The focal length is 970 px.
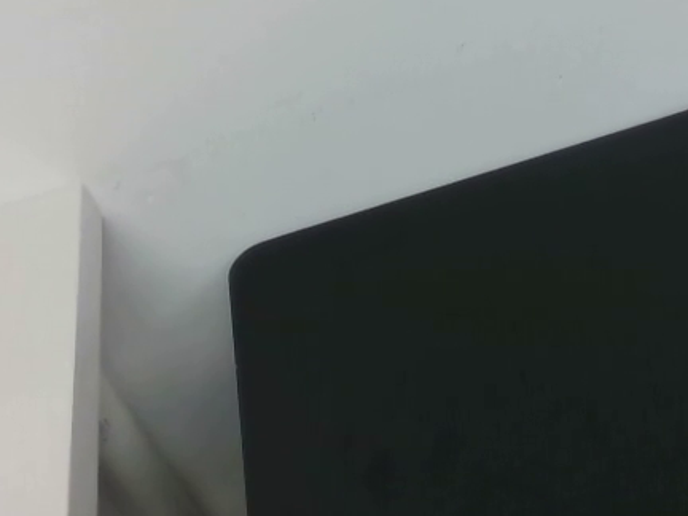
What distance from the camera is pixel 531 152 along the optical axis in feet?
2.31

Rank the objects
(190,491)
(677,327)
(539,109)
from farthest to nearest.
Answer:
(190,491)
(539,109)
(677,327)

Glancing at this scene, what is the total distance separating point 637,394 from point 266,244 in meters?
0.29

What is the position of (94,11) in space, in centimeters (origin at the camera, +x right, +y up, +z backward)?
(-14.4, 14.3, -57.1)

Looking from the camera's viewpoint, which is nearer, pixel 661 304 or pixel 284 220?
pixel 661 304

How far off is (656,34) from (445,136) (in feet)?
0.54

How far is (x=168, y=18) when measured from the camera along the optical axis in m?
0.58

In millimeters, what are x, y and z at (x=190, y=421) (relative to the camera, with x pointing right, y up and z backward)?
(-125, -134, -814)

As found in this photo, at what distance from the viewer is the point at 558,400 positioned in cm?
54.6

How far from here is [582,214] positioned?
64.7 centimetres

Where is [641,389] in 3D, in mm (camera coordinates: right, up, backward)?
(166, -74, -537)

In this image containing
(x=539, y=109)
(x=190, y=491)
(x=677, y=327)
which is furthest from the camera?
(x=190, y=491)

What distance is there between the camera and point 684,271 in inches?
23.19

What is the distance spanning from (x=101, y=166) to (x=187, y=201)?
6.2 centimetres

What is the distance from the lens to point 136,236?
26.80 inches

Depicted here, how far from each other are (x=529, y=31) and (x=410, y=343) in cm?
22.4

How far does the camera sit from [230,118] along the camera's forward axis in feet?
2.08

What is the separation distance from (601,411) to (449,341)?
0.344 feet

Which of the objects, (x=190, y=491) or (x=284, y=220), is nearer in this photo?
(x=284, y=220)

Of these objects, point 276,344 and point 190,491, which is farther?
point 190,491

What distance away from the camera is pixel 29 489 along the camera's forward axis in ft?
1.60

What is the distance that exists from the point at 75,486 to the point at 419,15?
34.4 cm

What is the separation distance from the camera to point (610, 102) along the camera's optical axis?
69.1cm
